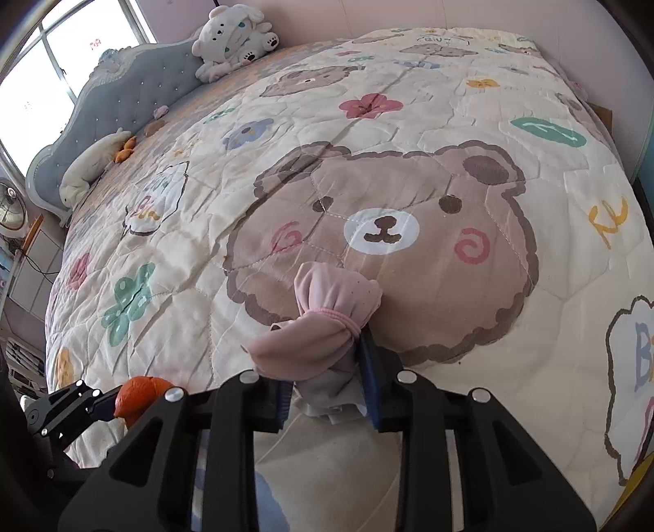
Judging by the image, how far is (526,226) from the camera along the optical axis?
0.121 m

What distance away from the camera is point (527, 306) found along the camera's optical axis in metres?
0.100

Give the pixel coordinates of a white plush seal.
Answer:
(90, 168)

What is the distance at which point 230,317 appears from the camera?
0.149m

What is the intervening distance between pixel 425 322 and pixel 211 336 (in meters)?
0.129

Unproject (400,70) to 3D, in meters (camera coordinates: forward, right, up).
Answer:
(0.358, 0.137, 0.372)

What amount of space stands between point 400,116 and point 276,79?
48.7 centimetres

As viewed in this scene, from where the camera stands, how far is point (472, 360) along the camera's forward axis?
9.7 centimetres

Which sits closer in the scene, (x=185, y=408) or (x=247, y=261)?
(x=185, y=408)

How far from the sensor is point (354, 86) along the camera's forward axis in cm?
33.2

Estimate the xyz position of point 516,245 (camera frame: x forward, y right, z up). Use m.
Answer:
(0.117, 0.111, 0.012)

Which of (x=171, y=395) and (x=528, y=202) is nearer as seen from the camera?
(x=171, y=395)

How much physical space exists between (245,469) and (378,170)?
0.197 m

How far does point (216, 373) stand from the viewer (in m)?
0.130

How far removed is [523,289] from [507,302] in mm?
14

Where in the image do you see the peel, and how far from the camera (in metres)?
[139,393], 0.107 metres

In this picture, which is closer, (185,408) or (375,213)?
(185,408)

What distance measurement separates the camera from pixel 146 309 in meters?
0.175

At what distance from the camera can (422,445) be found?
0.050 m
